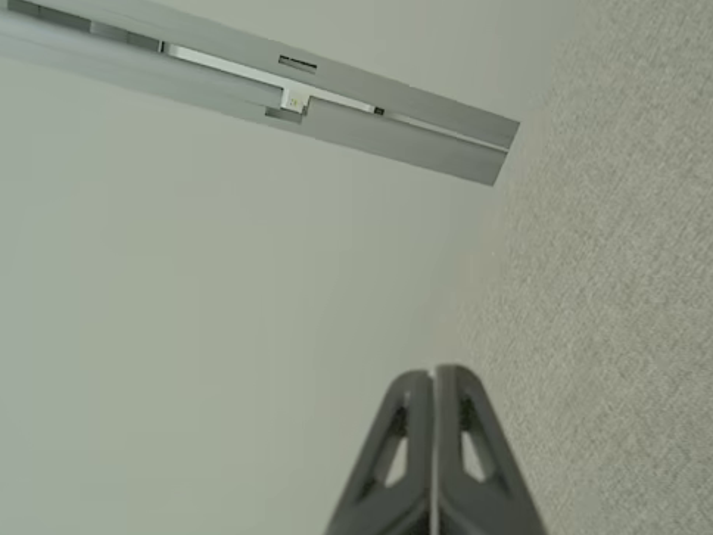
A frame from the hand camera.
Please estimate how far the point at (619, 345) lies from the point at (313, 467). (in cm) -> around 81.0 centimetres
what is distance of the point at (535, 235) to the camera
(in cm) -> around 34.9 centimetres
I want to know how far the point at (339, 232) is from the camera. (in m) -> around 0.809 metres
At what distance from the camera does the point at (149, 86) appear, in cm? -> around 72.6 centimetres
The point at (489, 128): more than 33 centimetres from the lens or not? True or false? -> true
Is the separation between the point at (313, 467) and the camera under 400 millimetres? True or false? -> false
